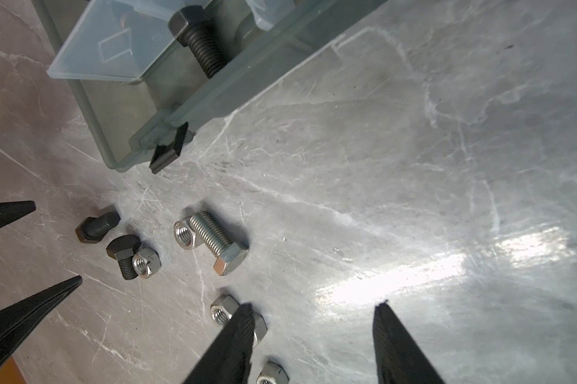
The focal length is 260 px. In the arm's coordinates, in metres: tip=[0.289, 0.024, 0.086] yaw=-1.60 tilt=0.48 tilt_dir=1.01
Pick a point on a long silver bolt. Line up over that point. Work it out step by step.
Long silver bolt: pixel (214, 241)
Going straight down, the gripper lands at: (365, 231)
Offset right in the picture ≈ -0.112 m
Offset up in the picture ≈ -0.023 m
Picture right, in the arm's axes = (cos(yaw), sin(yaw)) = (cos(-1.60), sin(-1.60)) = (-0.029, -1.000)
Picture up, in the arm's axes = (-sin(yaw), cos(yaw)) = (1.000, -0.029)
Move = offset right * picture right + offset up * picture up = -0.112 * (-0.029, -1.000) + (-0.023) * (1.000, -0.029) = (-0.020, 0.113) m
Target = tip + move = (0.289, 0.024) + (-0.020, 0.113) = (0.269, 0.137) m
Distance to move = sqrt((-0.020)^2 + 0.113^2) = 0.115 m
Lined up before the move (within 0.02 m)? 0.115 >= 0.02, so no
